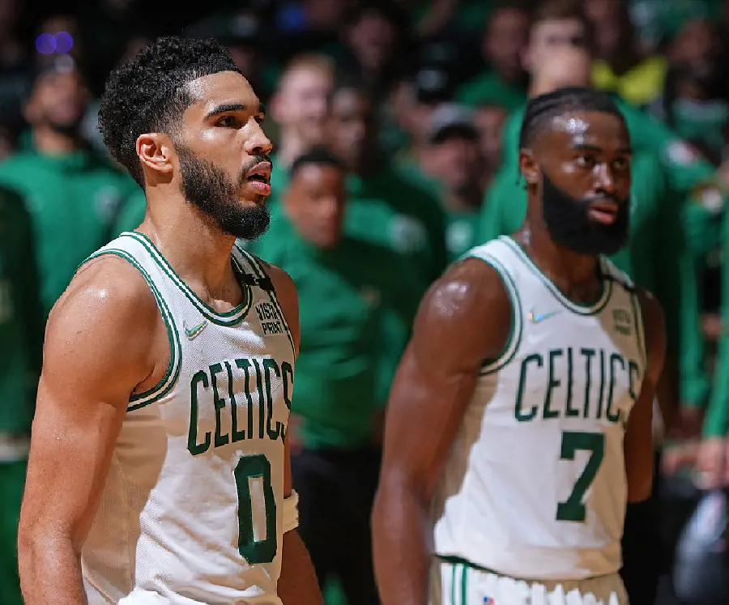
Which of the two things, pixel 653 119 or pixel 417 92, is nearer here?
pixel 653 119

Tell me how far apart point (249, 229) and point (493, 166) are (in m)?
9.69

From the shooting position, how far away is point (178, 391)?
5.88 metres

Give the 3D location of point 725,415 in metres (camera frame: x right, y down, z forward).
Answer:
(1.45, 0.46, 11.26)

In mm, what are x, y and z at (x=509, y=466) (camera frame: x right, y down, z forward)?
(417, 474, 8062)

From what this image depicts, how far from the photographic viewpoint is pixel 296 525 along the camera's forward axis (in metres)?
6.71

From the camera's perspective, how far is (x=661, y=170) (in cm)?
1162

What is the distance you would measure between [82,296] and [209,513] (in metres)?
0.58

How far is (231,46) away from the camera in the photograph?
50.0ft

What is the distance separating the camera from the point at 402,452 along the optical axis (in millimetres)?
8102

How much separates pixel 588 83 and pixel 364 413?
5.98ft

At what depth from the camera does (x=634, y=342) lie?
8.49 meters

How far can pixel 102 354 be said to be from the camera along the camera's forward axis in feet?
18.5

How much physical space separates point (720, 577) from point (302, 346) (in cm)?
205

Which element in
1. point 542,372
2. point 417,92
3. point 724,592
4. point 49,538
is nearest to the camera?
point 49,538

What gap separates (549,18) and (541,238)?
4.49 metres

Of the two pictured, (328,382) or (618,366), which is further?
(328,382)

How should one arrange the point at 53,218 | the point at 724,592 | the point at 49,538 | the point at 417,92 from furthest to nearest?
the point at 417,92
the point at 53,218
the point at 724,592
the point at 49,538

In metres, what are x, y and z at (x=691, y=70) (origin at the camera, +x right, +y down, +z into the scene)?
(1.90, -1.35, 16.23)

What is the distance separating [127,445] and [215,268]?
55cm

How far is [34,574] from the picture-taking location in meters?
5.53

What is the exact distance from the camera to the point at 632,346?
8445 mm

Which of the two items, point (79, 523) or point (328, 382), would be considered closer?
point (79, 523)
